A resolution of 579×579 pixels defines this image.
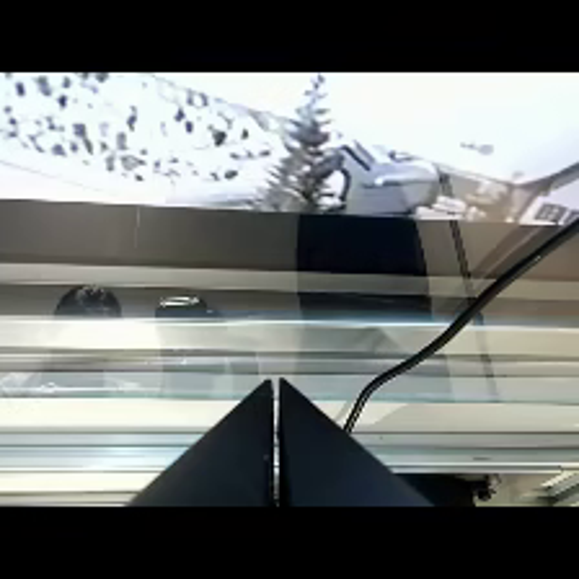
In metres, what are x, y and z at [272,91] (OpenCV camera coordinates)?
(0.008, -0.083, 0.215)

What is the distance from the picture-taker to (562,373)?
21.86 inches

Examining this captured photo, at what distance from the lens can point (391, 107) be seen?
0.734 feet

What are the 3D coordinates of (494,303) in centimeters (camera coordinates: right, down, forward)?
(22.8, -1.7, 55.6)

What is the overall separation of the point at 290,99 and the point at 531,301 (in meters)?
0.424

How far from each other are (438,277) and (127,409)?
31.7 centimetres

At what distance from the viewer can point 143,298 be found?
53.0cm

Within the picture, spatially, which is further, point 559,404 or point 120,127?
point 559,404

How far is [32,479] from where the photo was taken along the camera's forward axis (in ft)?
1.827

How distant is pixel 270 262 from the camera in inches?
21.77

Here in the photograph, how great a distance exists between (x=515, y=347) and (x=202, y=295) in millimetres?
297

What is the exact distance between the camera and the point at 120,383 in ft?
1.702

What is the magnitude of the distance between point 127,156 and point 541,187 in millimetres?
182

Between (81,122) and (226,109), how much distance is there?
5.7cm

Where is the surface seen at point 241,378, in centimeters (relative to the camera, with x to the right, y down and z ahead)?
(-0.9, 5.1, 53.3)

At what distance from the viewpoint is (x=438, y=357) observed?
1.837ft

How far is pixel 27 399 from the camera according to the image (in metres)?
0.509

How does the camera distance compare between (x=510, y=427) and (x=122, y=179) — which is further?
(x=510, y=427)

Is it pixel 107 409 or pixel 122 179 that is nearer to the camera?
pixel 122 179

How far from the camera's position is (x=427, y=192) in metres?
0.259

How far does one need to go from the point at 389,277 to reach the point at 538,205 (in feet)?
0.943
